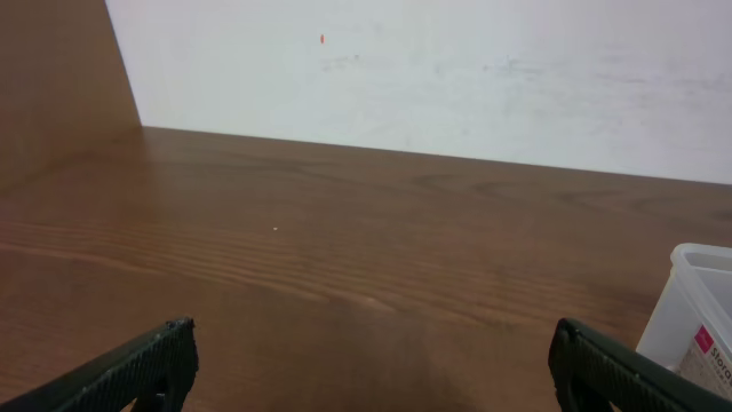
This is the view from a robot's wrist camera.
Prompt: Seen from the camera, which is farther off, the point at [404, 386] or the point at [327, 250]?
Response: point at [327, 250]

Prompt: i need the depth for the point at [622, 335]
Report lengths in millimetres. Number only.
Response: 305

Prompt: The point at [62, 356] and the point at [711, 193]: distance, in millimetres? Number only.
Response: 767

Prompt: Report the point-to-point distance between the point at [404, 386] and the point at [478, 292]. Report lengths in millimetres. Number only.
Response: 122

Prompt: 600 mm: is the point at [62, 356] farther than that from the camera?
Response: no

